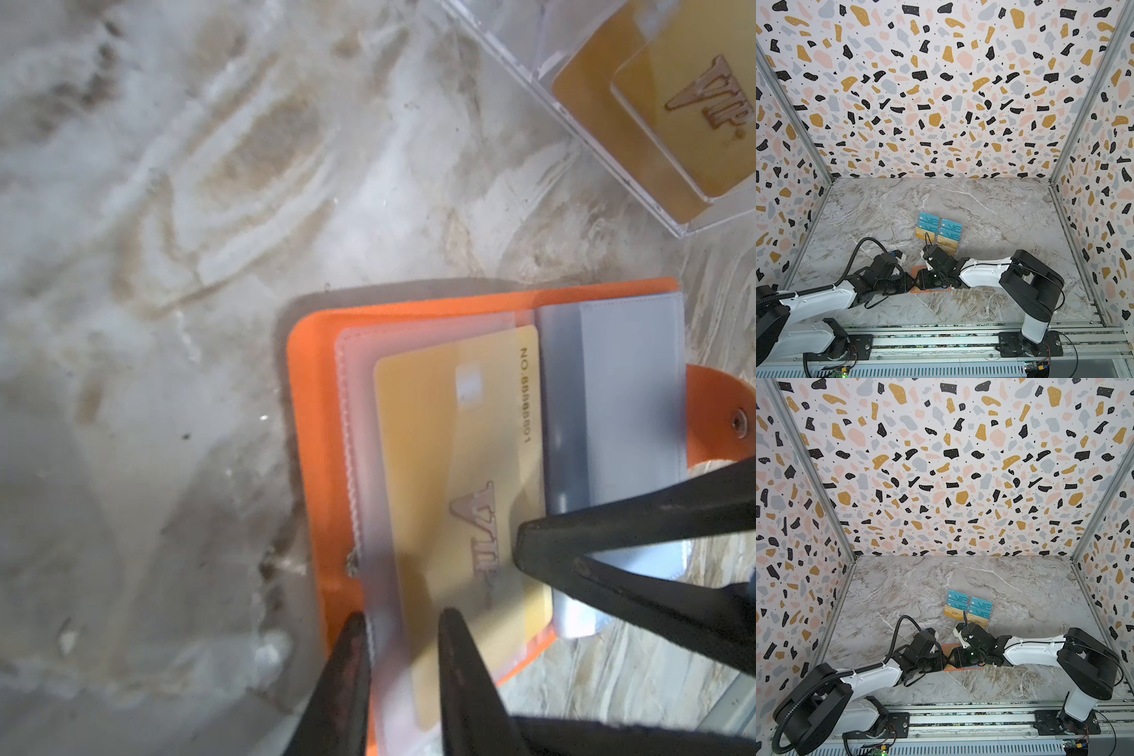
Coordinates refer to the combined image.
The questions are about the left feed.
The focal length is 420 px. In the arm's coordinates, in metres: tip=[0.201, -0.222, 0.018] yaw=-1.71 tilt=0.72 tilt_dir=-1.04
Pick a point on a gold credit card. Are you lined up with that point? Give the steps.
Gold credit card: pixel (459, 458)
Going straight down, the gripper lands at: (396, 640)
Error right in the image: about 0.017 m
Error up in the image: about 0.037 m
Image right, in the arm's axes = (cos(yaw), sin(yaw)) = (cos(-1.71), sin(-1.71)) = (-0.139, -0.990)
Image up, in the arm's axes = (-sin(yaw), cos(yaw)) = (0.990, -0.139)
Move = error right * image right + error up * image up = 0.017 * (-0.139, -0.990) + 0.037 * (0.990, -0.139) = (0.034, -0.022) m
New position = tip + move = (0.201, -0.222) + (0.034, -0.022) = (0.235, -0.244) m
Distance to move = sqrt(0.034^2 + (-0.022)^2) = 0.040 m
Lined up (within 0.02 m)? 0.040 >= 0.02, so no
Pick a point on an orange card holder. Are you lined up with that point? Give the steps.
Orange card holder: pixel (325, 458)
Going straight down, the gripper lands at: (396, 640)
Error right in the image: about -0.016 m
Error up in the image: about 0.039 m
Image right, in the arm's axes = (cos(yaw), sin(yaw)) = (cos(-1.71), sin(-1.71)) = (-0.139, -0.990)
Image up, in the arm's axes = (-sin(yaw), cos(yaw)) = (0.990, -0.139)
Move = error right * image right + error up * image up = -0.016 * (-0.139, -0.990) + 0.039 * (0.990, -0.139) = (0.041, 0.010) m
New position = tip + move = (0.201, -0.222) + (0.041, 0.010) = (0.242, -0.212) m
Distance to move = sqrt(0.041^2 + 0.010^2) = 0.042 m
Lined up (within 0.02 m)? 0.042 >= 0.02, so no
